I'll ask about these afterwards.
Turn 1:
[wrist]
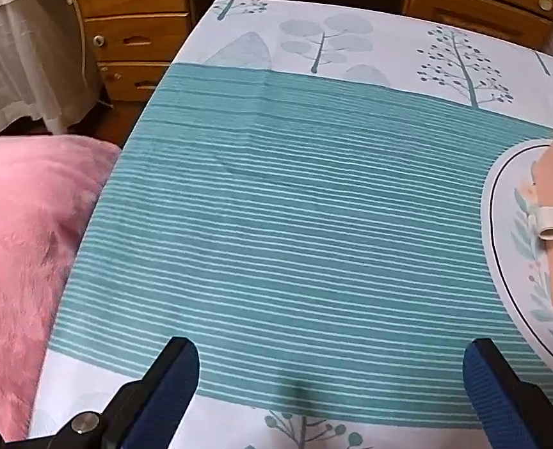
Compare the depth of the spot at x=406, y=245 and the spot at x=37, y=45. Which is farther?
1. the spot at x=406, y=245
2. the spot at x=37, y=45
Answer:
2
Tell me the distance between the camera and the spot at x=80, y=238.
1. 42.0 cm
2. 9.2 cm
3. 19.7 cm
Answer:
1
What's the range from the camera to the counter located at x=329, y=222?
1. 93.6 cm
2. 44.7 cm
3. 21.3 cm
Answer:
3
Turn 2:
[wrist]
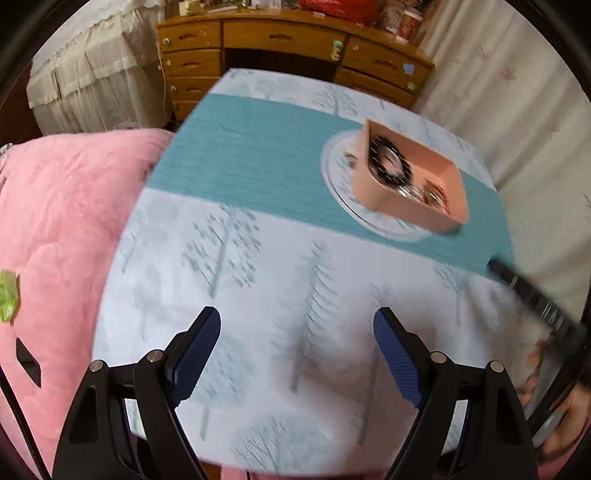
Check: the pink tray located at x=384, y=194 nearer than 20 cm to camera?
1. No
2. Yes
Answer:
1
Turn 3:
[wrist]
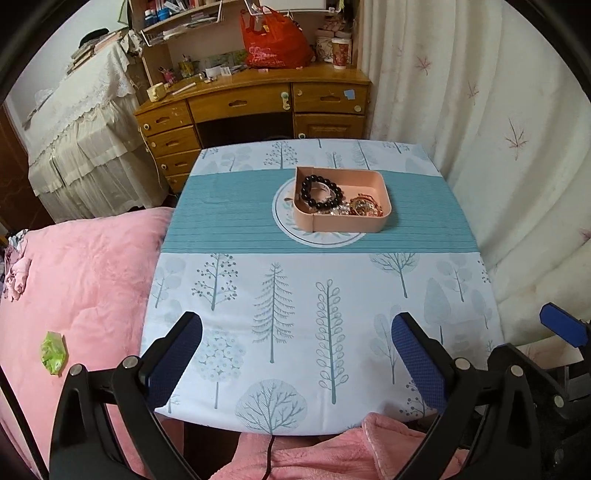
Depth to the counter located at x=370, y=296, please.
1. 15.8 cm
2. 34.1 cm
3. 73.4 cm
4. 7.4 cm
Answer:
2
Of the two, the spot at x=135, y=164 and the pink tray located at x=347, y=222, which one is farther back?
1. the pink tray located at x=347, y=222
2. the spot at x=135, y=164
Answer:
2
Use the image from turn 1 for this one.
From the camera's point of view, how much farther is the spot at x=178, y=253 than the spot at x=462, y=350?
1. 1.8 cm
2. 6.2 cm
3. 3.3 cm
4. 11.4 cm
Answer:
3
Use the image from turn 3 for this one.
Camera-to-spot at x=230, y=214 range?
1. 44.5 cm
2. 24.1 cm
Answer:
1
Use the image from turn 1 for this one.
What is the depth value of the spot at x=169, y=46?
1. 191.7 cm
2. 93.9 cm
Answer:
2
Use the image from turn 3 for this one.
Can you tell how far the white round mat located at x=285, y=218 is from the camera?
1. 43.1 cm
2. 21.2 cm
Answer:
1
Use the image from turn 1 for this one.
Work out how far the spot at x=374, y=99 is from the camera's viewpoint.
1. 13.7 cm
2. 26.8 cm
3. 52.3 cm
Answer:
2
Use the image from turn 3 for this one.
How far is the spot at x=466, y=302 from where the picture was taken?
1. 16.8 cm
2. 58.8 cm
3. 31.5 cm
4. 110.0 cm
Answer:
3
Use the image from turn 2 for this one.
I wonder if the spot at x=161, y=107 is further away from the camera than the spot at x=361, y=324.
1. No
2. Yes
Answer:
2
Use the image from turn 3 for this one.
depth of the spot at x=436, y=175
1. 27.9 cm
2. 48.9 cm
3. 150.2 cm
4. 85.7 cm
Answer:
2
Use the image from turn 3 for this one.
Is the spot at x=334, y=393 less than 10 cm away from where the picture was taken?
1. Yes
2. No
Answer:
2
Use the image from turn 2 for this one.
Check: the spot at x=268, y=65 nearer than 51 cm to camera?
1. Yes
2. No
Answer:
2
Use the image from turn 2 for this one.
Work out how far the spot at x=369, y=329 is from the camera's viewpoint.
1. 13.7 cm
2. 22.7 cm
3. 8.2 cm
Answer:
2
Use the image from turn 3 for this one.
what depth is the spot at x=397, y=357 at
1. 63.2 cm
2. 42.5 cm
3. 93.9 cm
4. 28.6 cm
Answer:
4
